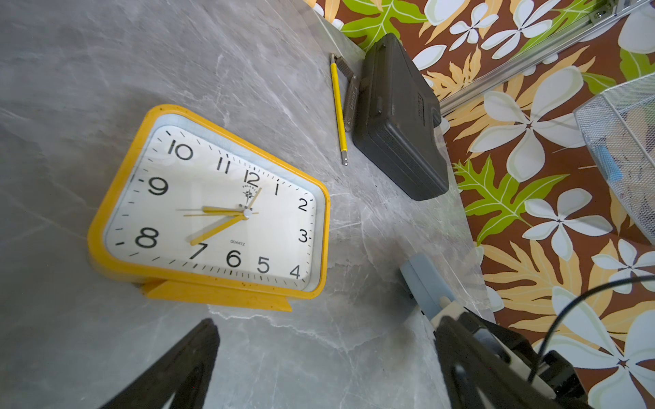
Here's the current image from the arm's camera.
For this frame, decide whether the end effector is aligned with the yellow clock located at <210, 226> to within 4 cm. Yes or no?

No

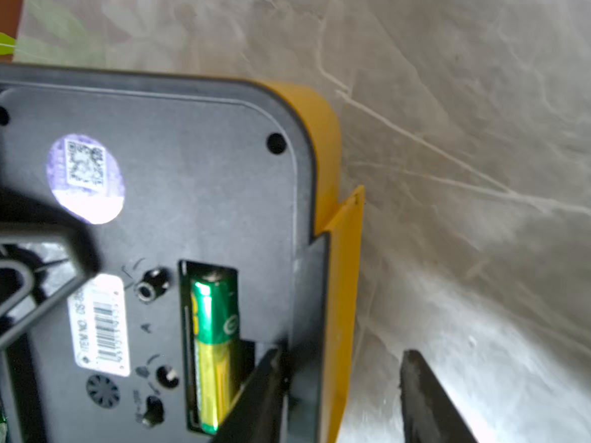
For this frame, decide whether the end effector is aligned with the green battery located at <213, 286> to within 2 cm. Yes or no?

No

